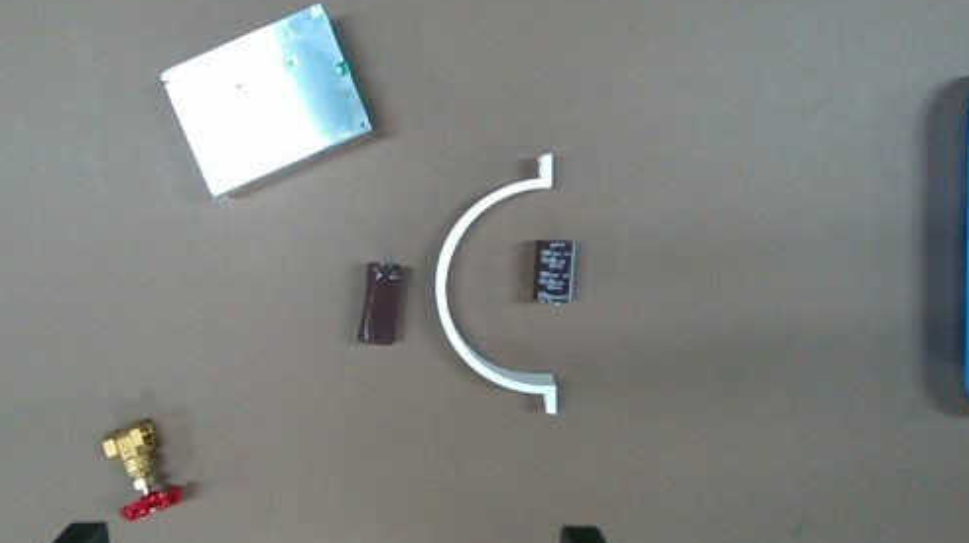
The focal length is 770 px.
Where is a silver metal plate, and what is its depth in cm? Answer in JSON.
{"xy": [264, 103], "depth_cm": 56.3}
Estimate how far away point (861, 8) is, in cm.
57.1
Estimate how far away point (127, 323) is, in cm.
62.7
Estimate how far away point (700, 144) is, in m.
0.588
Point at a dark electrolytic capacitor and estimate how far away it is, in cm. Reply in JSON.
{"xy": [379, 325], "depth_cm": 59.3}
